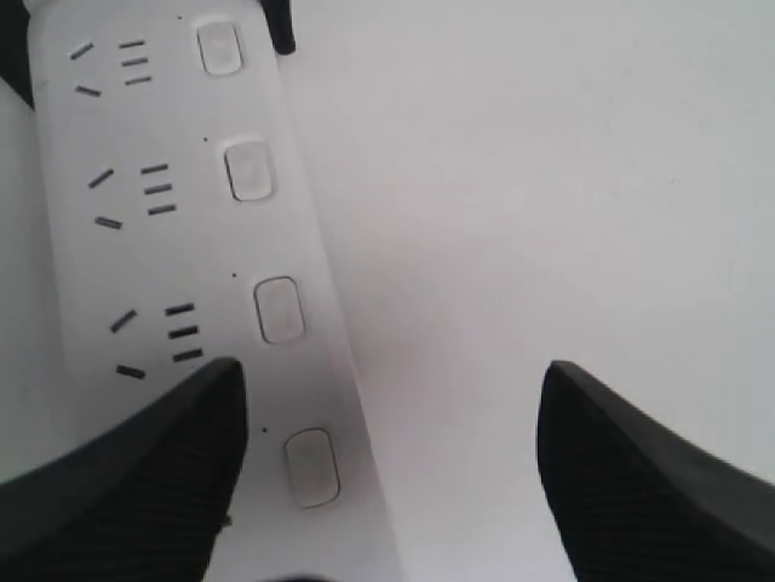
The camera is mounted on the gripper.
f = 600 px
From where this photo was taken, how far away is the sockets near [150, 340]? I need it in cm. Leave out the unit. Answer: 15.4
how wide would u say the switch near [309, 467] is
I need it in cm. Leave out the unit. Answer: 1.2
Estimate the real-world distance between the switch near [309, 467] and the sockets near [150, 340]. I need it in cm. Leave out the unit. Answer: 5.2
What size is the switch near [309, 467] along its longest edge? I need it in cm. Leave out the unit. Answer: 1.8
